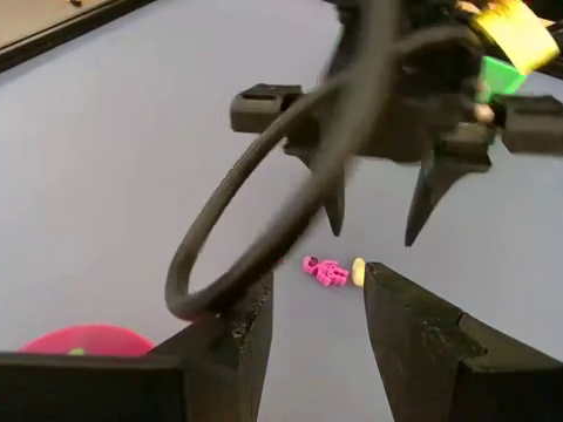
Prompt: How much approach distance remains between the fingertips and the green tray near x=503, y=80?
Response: 0.328 meters.

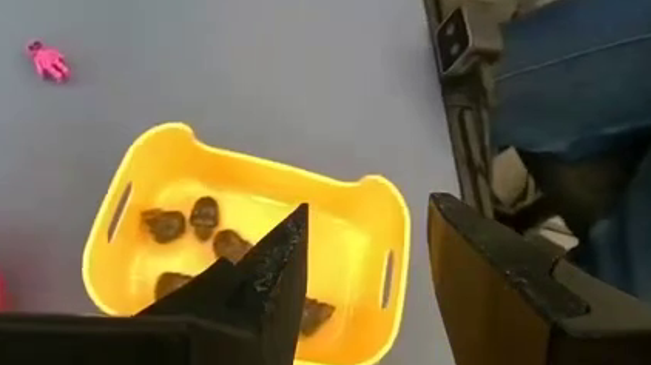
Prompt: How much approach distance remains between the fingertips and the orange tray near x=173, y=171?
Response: 0.173 meters.

